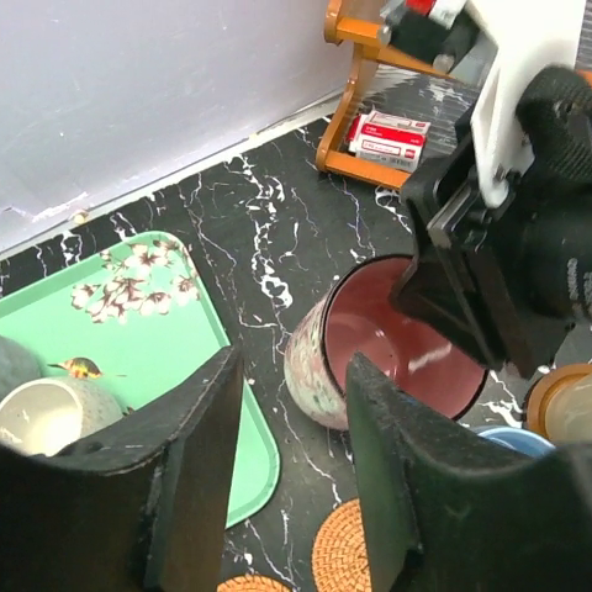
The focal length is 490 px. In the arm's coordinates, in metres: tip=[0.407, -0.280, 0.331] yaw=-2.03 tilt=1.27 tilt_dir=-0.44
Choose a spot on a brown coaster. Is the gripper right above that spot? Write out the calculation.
Brown coaster: at (341, 570)
Going straight down, the gripper lands at: (321, 455)
Offset right in the image ~ 0.014 m
Offset up in the image ~ -0.092 m
Image right, in the arm's axes = (cos(yaw), sin(yaw)) = (cos(-2.03), sin(-2.03)) = (-0.443, -0.896)
Image up, in the arm's axes = (-sin(yaw), cos(yaw)) = (0.896, -0.443)
Move = offset right * image right + offset up * image up = 0.014 * (-0.443, -0.896) + (-0.092) * (0.896, -0.443) = (-0.089, 0.028) m
Target = tip + move = (0.407, -0.280) + (-0.089, 0.028) = (0.318, -0.252) m
Length of the move = sqrt((-0.089)**2 + 0.028**2) = 0.093 m
Lined up (within 0.02 m)? 0.093 >= 0.02, so no
